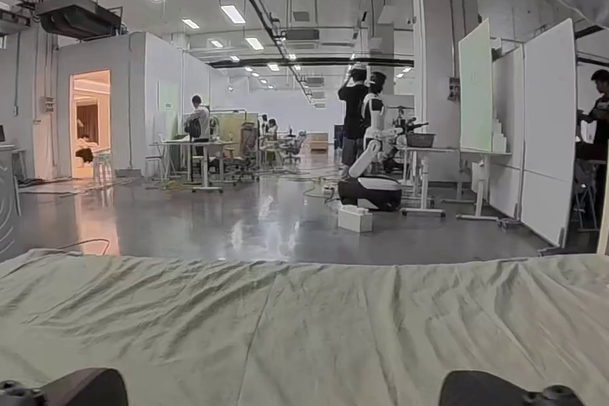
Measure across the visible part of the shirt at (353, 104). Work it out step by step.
Physical span ~ 64.8 cm
Opposite edges: (353, 84), (353, 138)
Span in pixels = 138 - 84 = 54 px
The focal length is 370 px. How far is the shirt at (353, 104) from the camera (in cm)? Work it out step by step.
Distance from the camera = focal length * physical span / span in pixels = 370 * 64.8 / 54 = 444.0 cm
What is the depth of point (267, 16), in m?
7.387
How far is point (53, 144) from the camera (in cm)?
671.6
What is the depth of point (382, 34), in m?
6.852
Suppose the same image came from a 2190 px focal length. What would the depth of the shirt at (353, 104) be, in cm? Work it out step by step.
Distance from the camera = focal length * physical span / span in pixels = 2190 * 64.8 / 54 = 2628.0 cm
